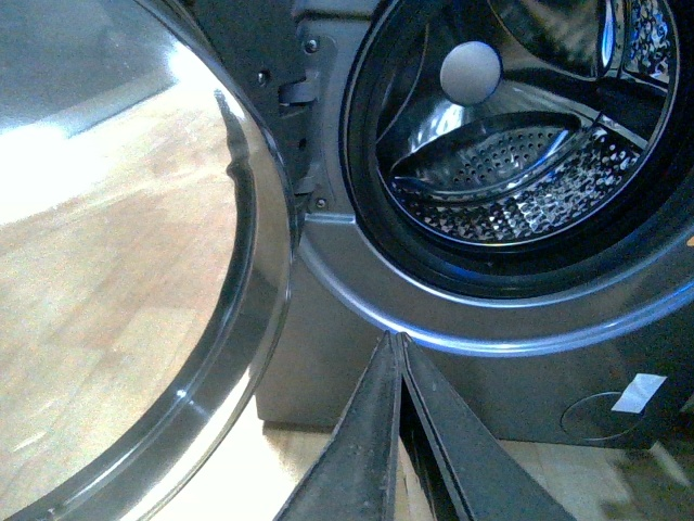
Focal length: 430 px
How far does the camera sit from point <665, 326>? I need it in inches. The depth is 19.6 in.
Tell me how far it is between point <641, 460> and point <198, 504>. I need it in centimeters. About 64.1 cm.
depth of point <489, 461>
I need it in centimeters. The depth is 6.4 cm.
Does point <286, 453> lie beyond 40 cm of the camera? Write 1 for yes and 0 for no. 1
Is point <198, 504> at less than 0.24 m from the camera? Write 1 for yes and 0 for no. 0
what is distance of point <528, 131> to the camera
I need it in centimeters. Around 61.3 cm.
